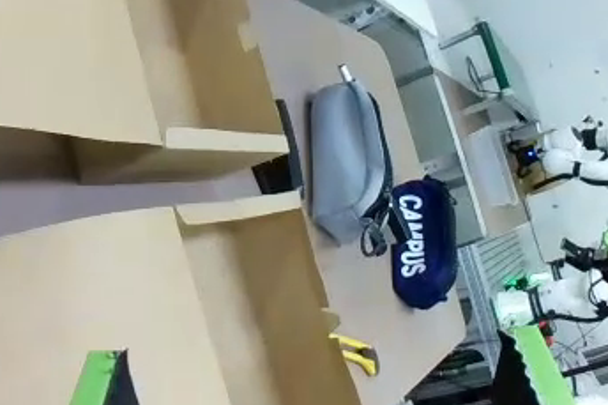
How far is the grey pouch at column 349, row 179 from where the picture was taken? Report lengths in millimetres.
753 mm
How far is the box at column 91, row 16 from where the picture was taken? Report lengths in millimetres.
386 mm
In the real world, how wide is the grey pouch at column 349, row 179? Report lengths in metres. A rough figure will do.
0.10 m
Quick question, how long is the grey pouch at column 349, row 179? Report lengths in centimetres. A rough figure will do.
22 cm
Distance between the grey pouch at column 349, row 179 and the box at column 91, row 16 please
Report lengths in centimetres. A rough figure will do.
43 cm
